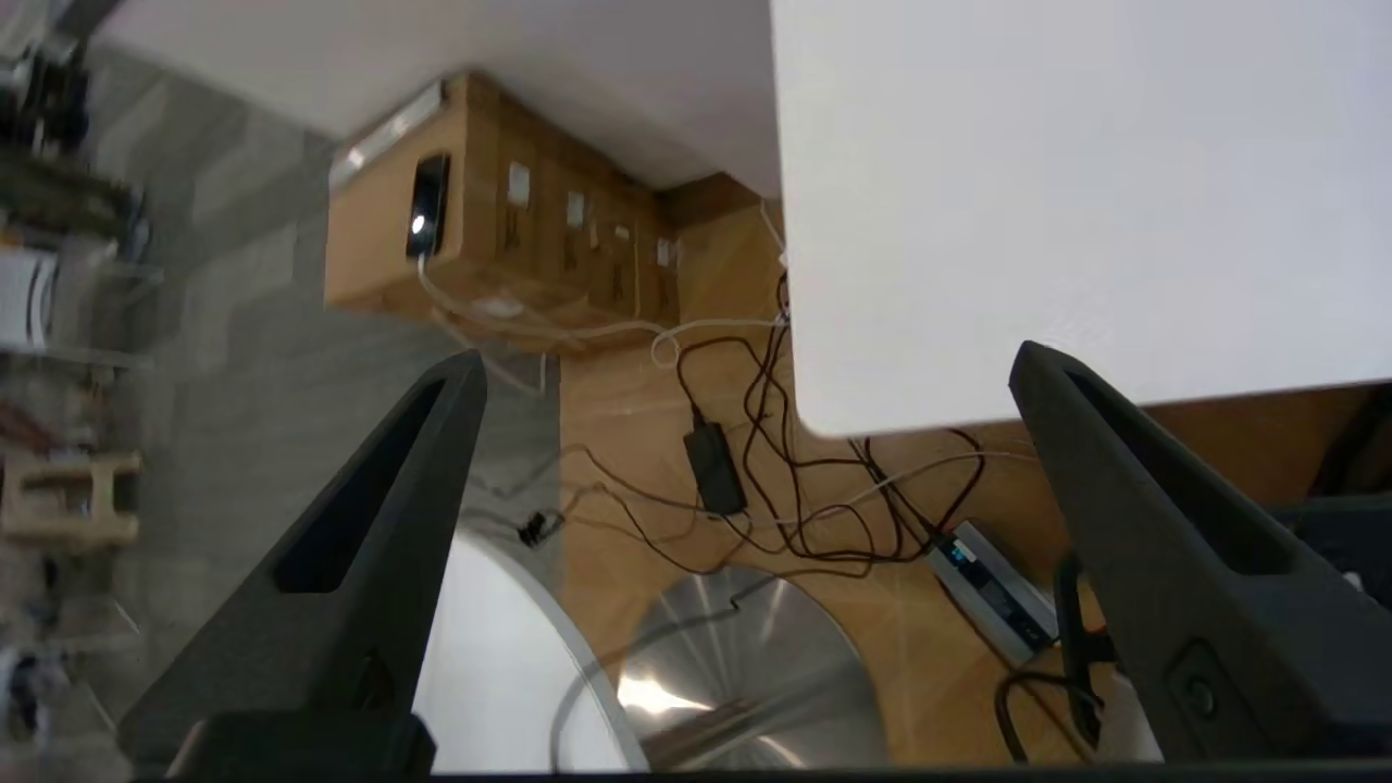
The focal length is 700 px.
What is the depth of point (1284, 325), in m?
0.388
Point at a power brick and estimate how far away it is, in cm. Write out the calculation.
Pixel: (712, 468)
Edge pixels: (698, 417), (727, 514)
Apparent size = sqrt((727 - 698)^2 + (514 - 417)^2) = 101 px
Actual size: about 21.6 cm
Distance = focal length * actual size / apparent size = 700 * 21.6 / 101 = 149.7 cm
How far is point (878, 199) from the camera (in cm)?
53.3
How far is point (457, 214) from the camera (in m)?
1.053
